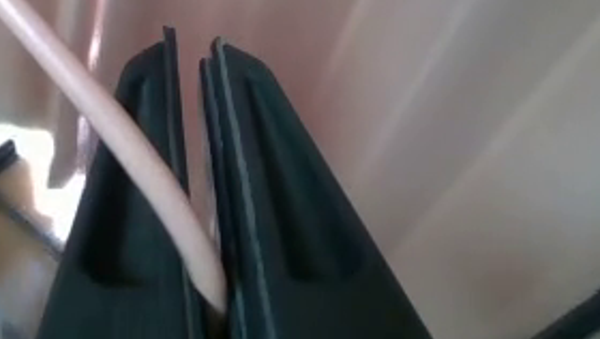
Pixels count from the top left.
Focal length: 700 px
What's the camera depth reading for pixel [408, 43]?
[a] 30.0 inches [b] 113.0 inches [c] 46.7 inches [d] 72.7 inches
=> [a]
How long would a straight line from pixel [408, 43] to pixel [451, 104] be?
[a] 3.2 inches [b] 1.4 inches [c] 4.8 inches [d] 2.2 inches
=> [a]
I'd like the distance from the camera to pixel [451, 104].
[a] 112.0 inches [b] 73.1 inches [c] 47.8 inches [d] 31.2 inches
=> [d]
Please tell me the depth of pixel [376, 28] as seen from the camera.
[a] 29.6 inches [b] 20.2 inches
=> [a]
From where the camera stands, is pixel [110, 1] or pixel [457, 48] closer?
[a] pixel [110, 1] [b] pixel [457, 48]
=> [b]
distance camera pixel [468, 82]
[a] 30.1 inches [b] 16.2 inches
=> [a]
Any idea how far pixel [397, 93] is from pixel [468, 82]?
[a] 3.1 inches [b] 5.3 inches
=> [a]
